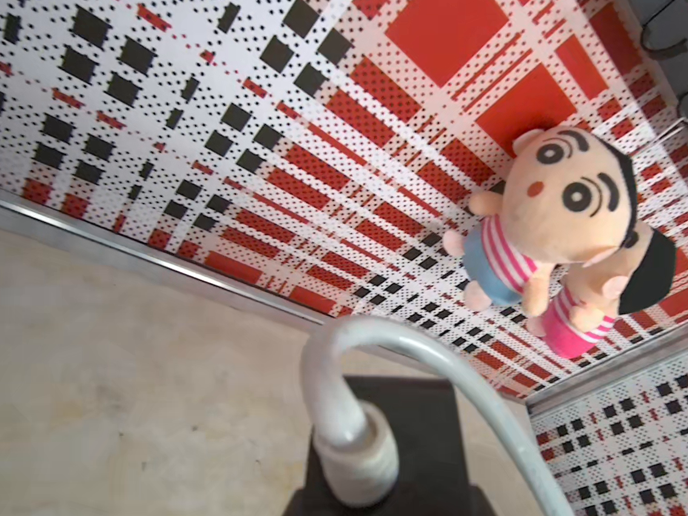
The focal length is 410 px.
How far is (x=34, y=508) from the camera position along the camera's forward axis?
0.292 meters

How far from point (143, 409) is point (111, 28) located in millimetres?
282

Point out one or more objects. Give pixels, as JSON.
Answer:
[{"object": "strain relief", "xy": [357, 459]}]

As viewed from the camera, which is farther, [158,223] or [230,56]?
[158,223]

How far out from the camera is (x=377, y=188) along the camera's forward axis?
445 millimetres

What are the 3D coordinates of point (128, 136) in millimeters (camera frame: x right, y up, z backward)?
(-189, 101, -394)

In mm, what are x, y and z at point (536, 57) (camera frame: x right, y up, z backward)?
(163, 157, -335)

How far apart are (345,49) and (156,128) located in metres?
0.182

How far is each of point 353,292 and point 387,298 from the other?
0.054 metres

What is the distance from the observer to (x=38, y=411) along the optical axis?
0.323 meters

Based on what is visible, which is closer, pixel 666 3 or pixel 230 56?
pixel 666 3

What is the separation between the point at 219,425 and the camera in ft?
1.299

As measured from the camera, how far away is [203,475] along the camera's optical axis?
0.364 metres

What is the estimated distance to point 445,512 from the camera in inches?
2.65

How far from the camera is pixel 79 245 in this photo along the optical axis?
0.417 meters

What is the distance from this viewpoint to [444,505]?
6.8 cm

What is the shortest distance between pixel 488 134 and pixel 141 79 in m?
0.307

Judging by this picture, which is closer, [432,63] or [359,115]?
[432,63]
